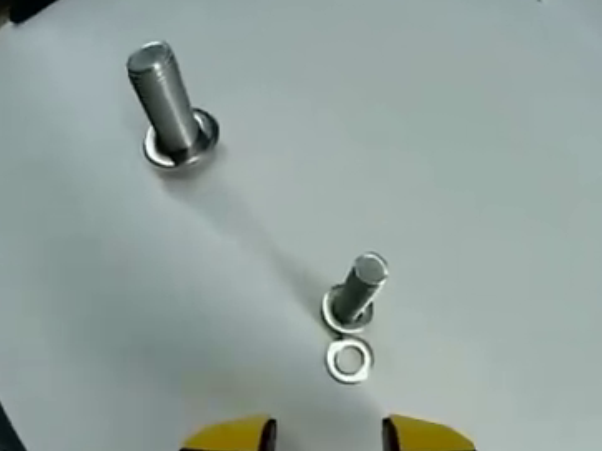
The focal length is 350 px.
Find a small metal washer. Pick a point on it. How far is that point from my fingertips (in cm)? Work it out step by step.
Where the fingertips would meet: pixel (345, 408), depth ≈ 12.8 cm
Small metal washer: pixel (338, 346), depth ≈ 13.9 cm
Forward = object depth - fingertip depth = 13.9 - 12.8 = 1.1 cm
Right of the fingertips ≈ -0.2 cm
Down from the fingertips ≈ -2.2 cm
Distance = sqrt(forward^2 + right^2 + down^2) = sqrt(1.1^2 + (-0.2)^2 + (-2.2)^2) = 2.5 cm
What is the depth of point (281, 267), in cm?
14.8
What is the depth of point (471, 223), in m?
0.160
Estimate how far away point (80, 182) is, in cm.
15.7
